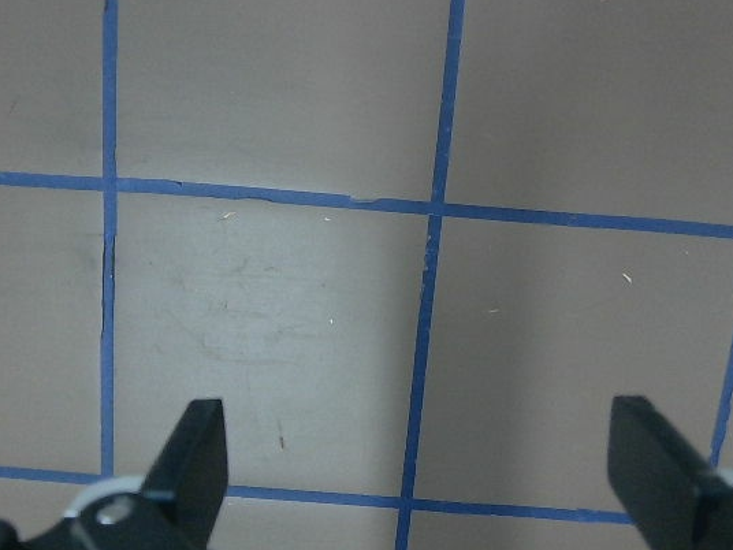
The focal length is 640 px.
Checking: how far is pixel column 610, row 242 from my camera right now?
47.0 cm
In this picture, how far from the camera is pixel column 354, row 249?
47.5 cm
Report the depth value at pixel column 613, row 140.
45.3 cm
